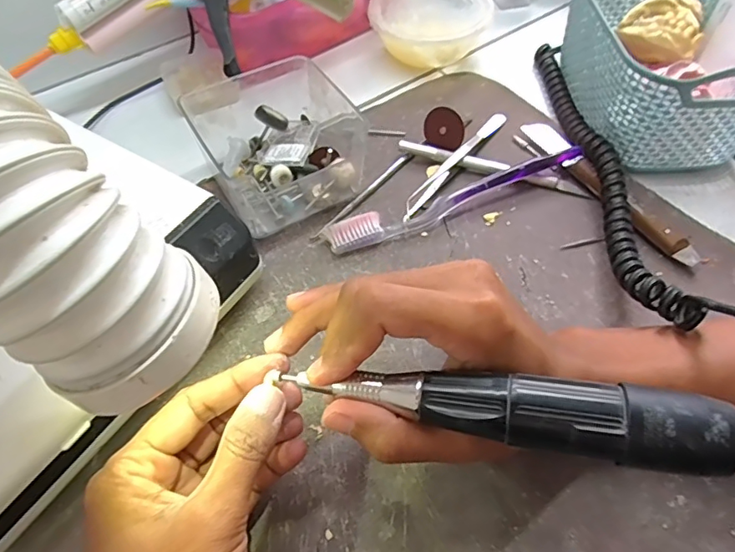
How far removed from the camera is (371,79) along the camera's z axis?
0.453 m

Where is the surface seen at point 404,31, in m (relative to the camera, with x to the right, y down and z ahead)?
(0.030, -0.199, 0.425)

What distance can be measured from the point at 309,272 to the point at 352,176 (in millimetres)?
74

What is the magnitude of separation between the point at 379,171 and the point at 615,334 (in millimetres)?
198

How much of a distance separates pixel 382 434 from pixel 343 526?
0.245ft

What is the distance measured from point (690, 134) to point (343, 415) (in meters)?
0.301

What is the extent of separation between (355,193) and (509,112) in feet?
0.491

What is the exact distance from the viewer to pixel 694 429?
17.1 cm

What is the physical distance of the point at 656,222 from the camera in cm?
33.6

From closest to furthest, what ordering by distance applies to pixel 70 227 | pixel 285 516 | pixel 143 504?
pixel 70 227 → pixel 143 504 → pixel 285 516

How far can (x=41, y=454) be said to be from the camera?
0.220 m

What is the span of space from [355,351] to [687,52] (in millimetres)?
376

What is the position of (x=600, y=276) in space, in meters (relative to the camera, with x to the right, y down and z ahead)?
(0.145, 0.000, 0.327)

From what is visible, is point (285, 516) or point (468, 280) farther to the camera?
point (285, 516)

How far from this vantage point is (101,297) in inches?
5.98

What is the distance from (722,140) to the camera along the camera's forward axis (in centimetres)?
35.2

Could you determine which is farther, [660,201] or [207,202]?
[660,201]

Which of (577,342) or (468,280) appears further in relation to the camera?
(577,342)

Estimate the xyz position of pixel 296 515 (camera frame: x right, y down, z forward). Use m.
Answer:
(-0.034, 0.115, 0.249)

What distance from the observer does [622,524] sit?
0.246m

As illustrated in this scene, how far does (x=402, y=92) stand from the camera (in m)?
0.430

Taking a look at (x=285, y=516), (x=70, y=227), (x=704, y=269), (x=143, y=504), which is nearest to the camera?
(x=70, y=227)

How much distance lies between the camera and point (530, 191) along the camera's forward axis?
0.371 metres
